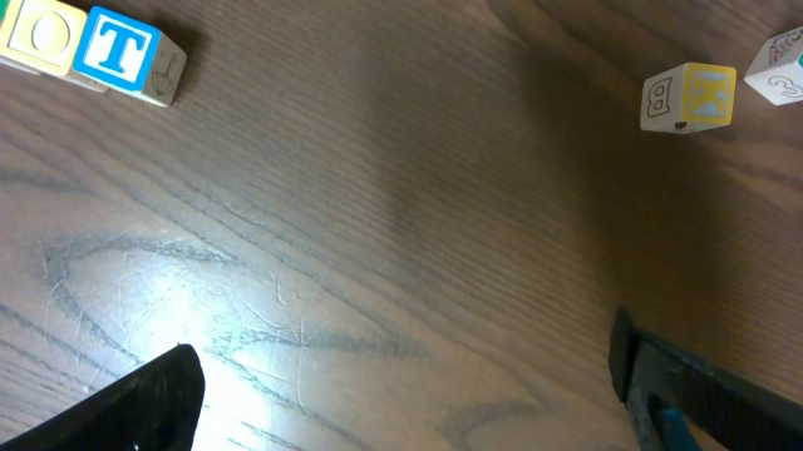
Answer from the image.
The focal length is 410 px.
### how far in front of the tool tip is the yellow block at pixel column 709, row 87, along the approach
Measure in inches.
Approx. 6 in

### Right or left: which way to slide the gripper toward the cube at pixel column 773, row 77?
Right

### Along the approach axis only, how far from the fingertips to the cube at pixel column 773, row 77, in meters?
Approx. 0.17 m

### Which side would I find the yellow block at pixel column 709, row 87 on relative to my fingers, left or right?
Right

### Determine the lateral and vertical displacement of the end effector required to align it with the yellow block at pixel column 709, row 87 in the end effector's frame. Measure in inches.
6 in to the right and 2 in up

